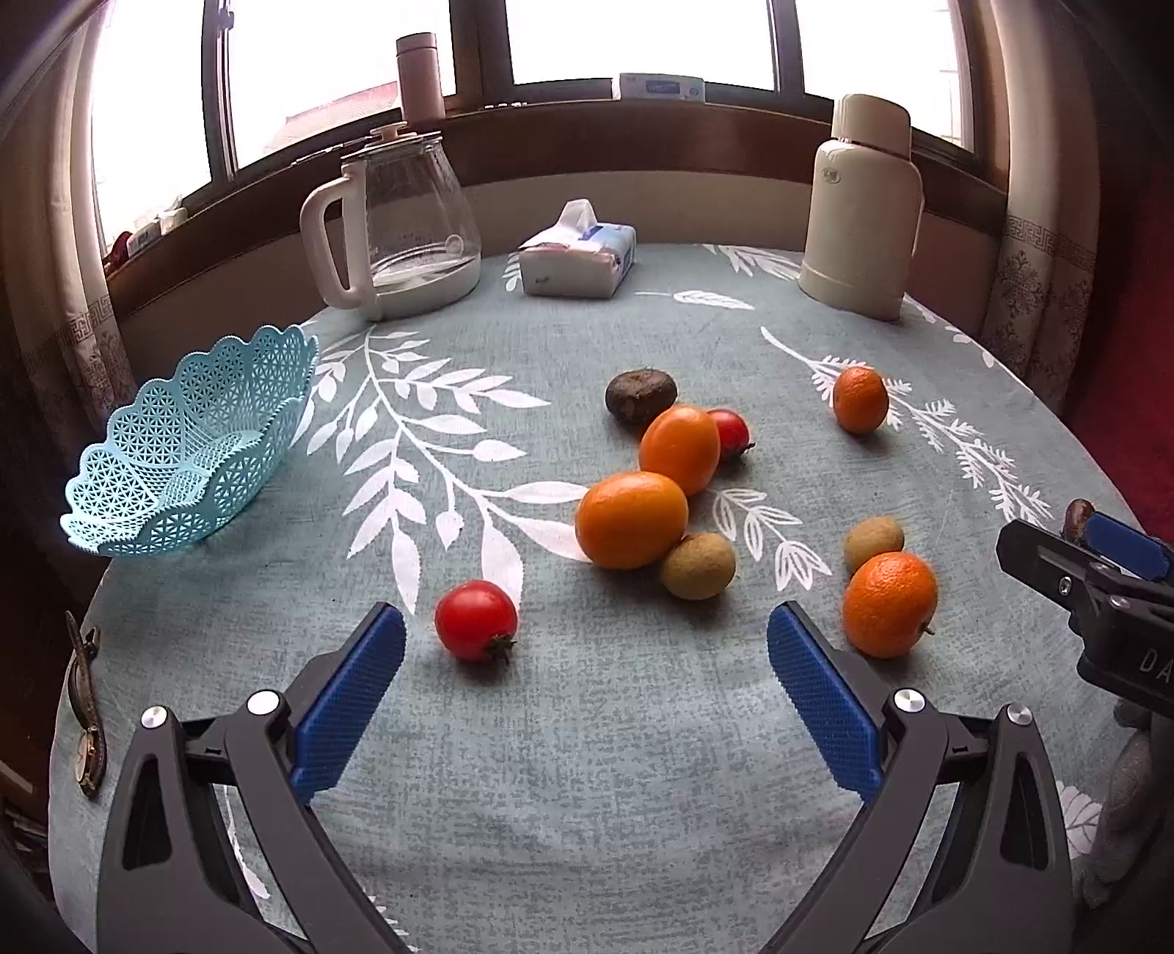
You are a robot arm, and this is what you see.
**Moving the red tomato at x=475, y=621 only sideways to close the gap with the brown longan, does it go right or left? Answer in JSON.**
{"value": "right"}

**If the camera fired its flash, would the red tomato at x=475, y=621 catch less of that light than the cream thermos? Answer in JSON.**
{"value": "no"}

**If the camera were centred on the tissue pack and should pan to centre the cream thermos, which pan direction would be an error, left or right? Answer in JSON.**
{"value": "left"}

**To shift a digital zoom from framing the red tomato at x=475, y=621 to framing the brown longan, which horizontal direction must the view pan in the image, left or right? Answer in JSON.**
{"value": "right"}

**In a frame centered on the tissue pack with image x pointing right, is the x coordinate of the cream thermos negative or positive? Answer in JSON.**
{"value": "positive"}

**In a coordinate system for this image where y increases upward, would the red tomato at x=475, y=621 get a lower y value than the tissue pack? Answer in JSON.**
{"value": "yes"}

